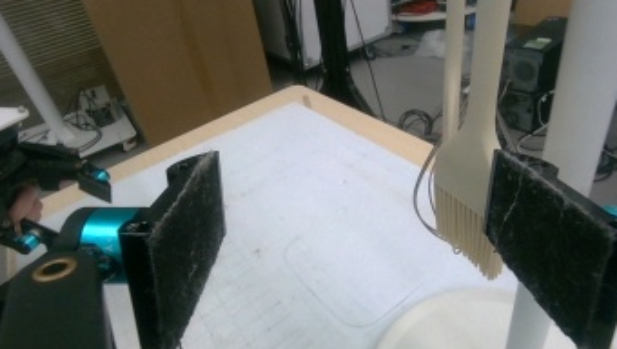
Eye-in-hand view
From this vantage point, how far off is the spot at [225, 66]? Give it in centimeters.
204.0

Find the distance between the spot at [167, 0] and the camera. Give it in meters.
1.761

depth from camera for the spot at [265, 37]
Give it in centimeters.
249.5

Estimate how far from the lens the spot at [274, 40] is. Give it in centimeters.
243.4

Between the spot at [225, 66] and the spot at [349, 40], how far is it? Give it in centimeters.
82.2

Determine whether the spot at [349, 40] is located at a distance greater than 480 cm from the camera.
nope

